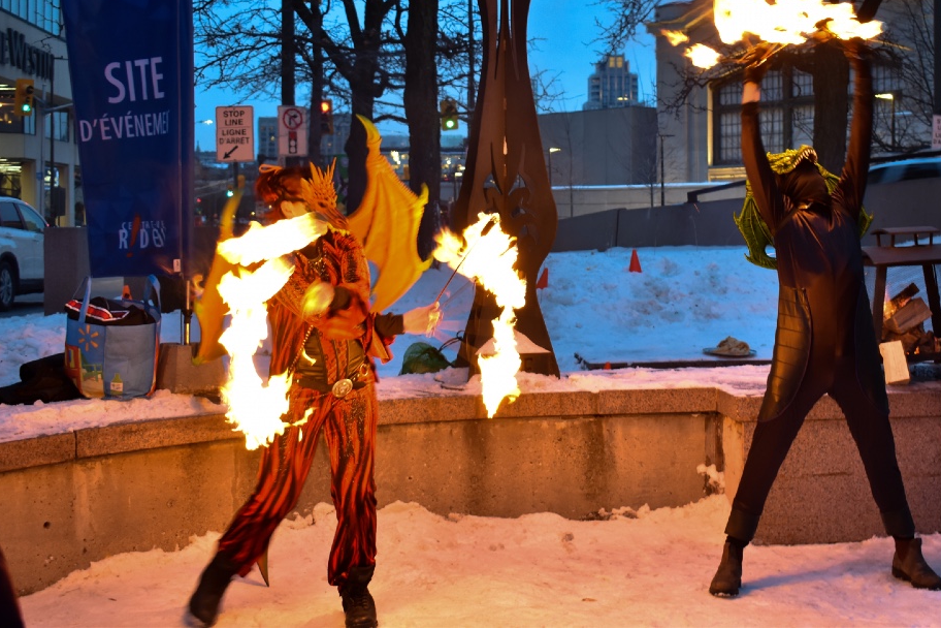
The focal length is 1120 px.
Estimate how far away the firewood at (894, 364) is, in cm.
605.1
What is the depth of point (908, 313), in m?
6.270
